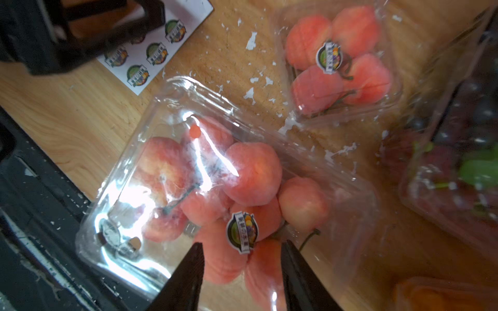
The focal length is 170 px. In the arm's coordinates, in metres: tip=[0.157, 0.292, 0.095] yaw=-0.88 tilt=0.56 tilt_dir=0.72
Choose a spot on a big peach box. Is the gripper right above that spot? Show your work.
Big peach box: at (203, 170)
Where the gripper would land: (245, 239)
Error right in the picture ≈ -0.029 m
Error up in the picture ≈ 0.041 m
Picture right, in the arm's axes = (cos(yaw), sin(yaw)) = (cos(-0.88), sin(-0.88)) = (0.637, -0.771)
Picture up, in the arm's axes = (-sin(yaw), cos(yaw)) = (0.771, 0.637)
Move = error right * picture right + error up * picture up = -0.029 * (0.637, -0.771) + 0.041 * (0.771, 0.637) = (0.013, 0.048) m
Target = tip + move = (0.157, 0.292) + (0.013, 0.048) = (0.170, 0.340) m
Distance to move = sqrt(0.013^2 + 0.048^2) = 0.050 m
Lined up (within 0.02 m)? 0.050 >= 0.02, so no
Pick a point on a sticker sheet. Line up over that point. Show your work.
Sticker sheet: at (139, 58)
Where the gripper would land: (245, 239)
Error right in the picture ≈ -0.116 m
Error up in the picture ≈ 0.150 m
Picture right, in the arm's axes = (cos(yaw), sin(yaw)) = (cos(-0.88), sin(-0.88)) = (0.637, -0.771)
Picture up, in the arm's axes = (-sin(yaw), cos(yaw)) = (0.771, 0.637)
Move = error right * picture right + error up * picture up = -0.116 * (0.637, -0.771) + 0.150 * (0.771, 0.637) = (0.042, 0.185) m
Target = tip + move = (0.157, 0.292) + (0.042, 0.185) = (0.199, 0.477) m
Distance to move = sqrt(0.042^2 + 0.185^2) = 0.190 m
Lined up before the move (within 0.02 m)? 0.190 >= 0.02, so no
